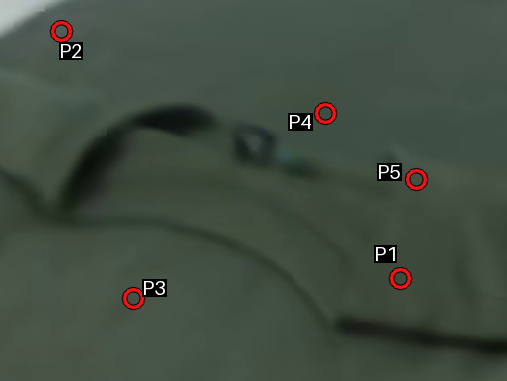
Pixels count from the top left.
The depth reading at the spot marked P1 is 39.1 cm.
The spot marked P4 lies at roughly 49.7 cm from the camera.
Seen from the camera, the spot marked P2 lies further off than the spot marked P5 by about 19.7 cm.
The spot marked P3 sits 41.3 cm from the camera.
